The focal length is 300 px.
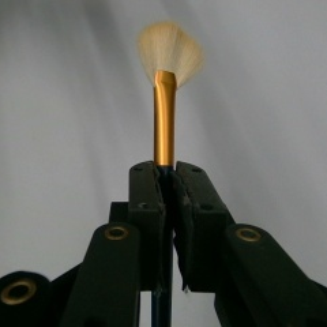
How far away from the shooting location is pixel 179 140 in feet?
0.705

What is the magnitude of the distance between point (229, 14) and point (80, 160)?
180 mm

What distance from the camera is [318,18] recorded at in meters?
0.258

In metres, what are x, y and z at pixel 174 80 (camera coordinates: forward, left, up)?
(0.092, -0.003, 0.025)

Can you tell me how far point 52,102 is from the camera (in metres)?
0.230

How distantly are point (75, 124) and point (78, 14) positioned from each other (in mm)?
119

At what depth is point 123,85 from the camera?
235mm

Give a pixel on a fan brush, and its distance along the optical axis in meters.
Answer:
[164, 102], 0.091 meters

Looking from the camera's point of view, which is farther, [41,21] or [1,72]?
[41,21]

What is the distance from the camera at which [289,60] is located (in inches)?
9.49

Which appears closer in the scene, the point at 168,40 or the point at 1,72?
the point at 168,40

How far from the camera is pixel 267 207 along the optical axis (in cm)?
19.6

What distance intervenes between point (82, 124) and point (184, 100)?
80 millimetres

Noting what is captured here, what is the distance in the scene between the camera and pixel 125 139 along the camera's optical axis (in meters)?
0.216

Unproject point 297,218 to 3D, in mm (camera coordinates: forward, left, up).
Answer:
(193, -83, -34)

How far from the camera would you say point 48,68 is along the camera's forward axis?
243 mm

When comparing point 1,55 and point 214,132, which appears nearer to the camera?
point 214,132

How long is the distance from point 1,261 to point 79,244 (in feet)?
0.173
